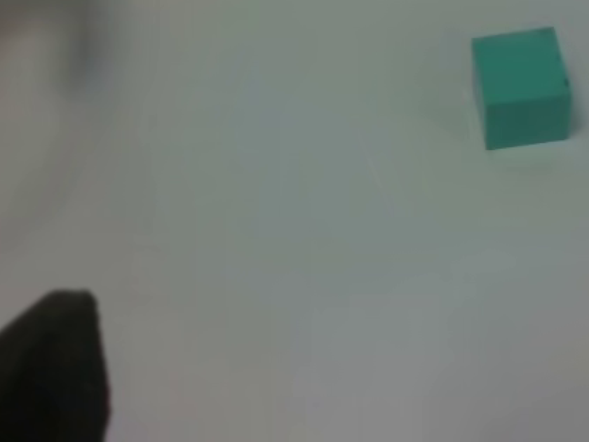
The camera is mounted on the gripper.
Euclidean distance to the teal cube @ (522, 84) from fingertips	289 mm
